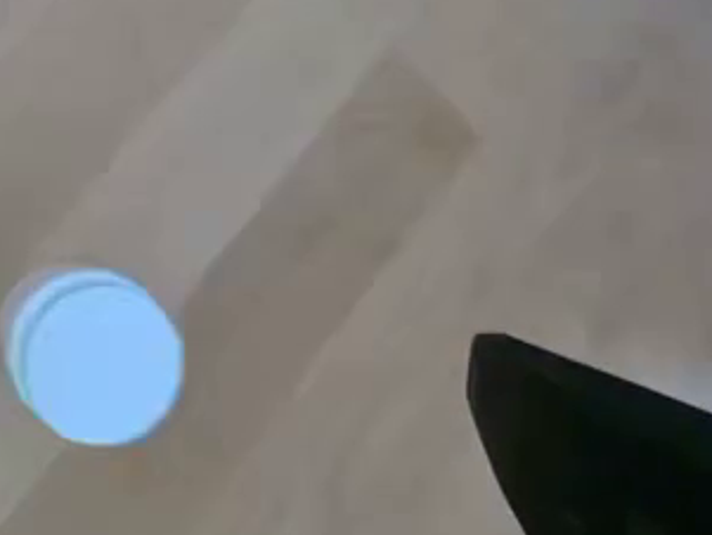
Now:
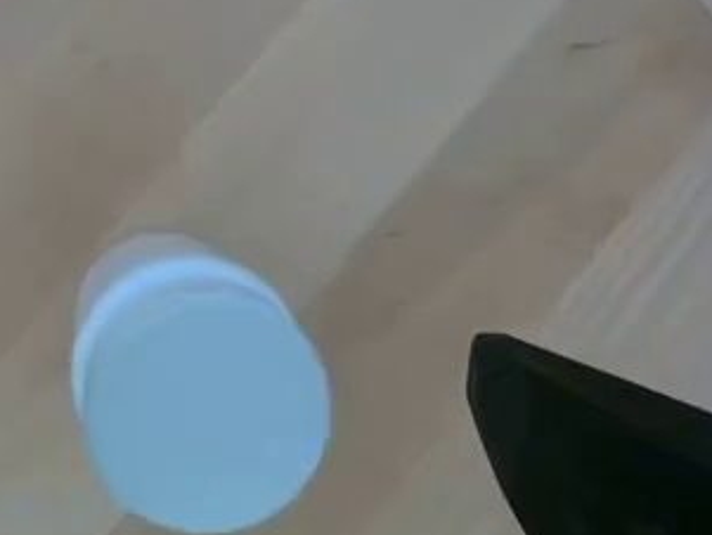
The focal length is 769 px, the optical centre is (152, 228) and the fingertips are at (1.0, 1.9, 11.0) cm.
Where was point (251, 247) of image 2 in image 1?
[133, 266]
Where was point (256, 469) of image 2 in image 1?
[136, 400]
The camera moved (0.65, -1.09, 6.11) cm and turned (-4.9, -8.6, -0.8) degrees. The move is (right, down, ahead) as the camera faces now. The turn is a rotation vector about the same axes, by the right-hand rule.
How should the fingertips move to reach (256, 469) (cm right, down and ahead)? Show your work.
Match in image 1: (136, 400)
Lens distortion: small
Without the rotation = (136, 400) rotated by (4.9, 8.6, 0.8) degrees = (249, 334)
Disparity in y = 334 - 469 = -135 px
Pixels from centre = 334 - 228 = 106 px
Depth = (focal length · move down - pixels from centre · move ahead) / disparity = (769 · (-1.09) - 106 · 6.11) / (-135) = (-838.21 - 647.66) / (-135) = -1485.87 / (-135) = 11.0 cm
Right of the camera = (x - centre x) · depth / focal length = (256 - 152) · 11.0 / 769 = 1.5 cm
Down from the camera = (y - centre y) · depth / focal length = (469 - 228) · 11.0 / 769 = 3.4 cm
Offset = (right, down, depth) - fingertips = (1.5, 3.4, 11.0) - (1.0, 1.9, 11.0) = (0.5, 1.5, 0.0) cm
Between the fingers? maybe
